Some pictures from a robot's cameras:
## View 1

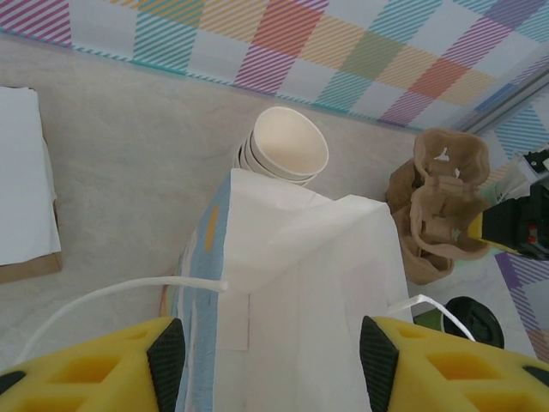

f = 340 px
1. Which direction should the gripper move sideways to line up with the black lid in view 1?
right
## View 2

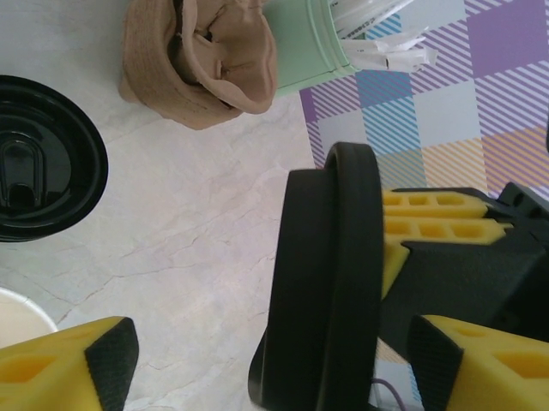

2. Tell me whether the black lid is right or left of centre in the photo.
left
